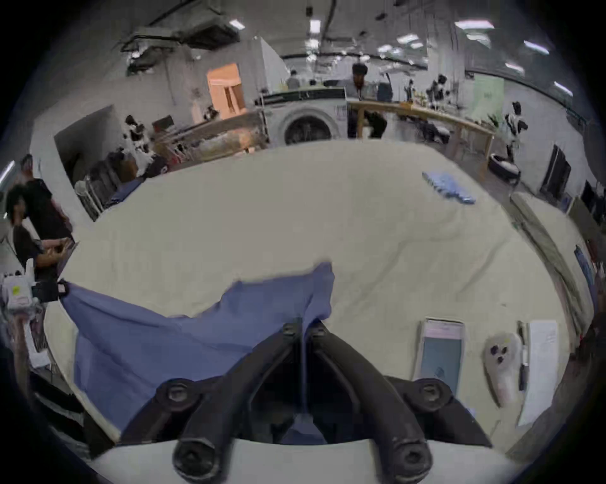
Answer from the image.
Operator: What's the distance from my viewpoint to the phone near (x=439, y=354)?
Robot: The camera sees the phone near (x=439, y=354) at a depth of 16.4 cm.
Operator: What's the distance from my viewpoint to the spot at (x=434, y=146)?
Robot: The camera sees the spot at (x=434, y=146) at a depth of 253.3 cm.
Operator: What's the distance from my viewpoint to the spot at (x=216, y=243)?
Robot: The camera sees the spot at (x=216, y=243) at a depth of 36.0 cm.
